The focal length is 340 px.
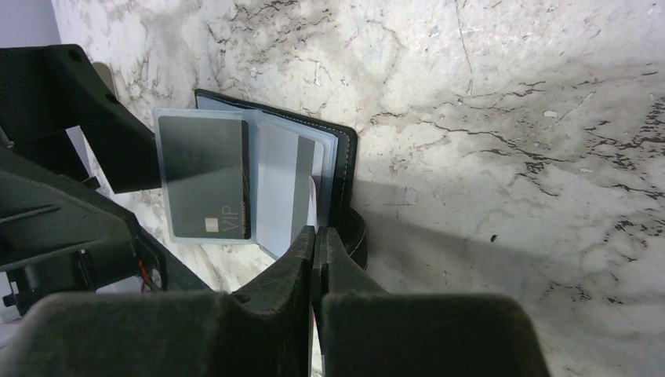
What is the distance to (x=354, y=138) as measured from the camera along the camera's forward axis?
167 millimetres

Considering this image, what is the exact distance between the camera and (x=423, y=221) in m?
0.153

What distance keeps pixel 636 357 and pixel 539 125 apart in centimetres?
8.1

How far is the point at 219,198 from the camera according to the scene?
0.226 metres

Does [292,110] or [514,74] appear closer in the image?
[514,74]

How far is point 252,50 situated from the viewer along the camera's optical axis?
8.28 inches

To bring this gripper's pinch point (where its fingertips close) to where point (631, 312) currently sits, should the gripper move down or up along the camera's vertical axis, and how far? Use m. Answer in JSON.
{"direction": "down", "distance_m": 0.020}

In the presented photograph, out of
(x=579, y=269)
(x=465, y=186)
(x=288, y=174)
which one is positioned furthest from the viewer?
(x=288, y=174)

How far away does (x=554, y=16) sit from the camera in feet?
0.336

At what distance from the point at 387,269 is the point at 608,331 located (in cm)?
9.0

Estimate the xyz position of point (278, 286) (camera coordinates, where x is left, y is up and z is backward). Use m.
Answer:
(0.014, -0.023, -0.082)

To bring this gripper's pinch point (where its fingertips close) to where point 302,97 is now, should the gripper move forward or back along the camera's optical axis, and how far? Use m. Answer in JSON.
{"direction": "forward", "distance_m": 0.040}

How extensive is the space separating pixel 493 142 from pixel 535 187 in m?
0.021

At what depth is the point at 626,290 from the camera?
0.347ft

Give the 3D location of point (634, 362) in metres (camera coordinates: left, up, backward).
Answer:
(-0.097, -0.055, -0.109)

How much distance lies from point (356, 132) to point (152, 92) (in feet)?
0.886

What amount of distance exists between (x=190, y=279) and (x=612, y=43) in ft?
1.349

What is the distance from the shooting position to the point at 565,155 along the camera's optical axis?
0.358 feet

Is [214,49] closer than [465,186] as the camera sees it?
No

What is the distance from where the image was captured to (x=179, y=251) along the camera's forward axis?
1.310 ft

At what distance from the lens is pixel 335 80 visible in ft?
0.555

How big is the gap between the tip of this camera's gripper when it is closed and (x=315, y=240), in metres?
0.026

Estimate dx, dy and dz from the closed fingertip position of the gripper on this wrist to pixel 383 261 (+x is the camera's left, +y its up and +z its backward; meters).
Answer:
(-0.032, -0.018, -0.026)

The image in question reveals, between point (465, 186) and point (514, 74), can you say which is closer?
point (514, 74)

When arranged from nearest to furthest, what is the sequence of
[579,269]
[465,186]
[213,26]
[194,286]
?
[579,269] → [465,186] → [213,26] → [194,286]

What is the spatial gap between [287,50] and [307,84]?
0.079ft

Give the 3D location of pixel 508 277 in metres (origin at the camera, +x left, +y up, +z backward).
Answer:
(-0.067, -0.034, -0.131)
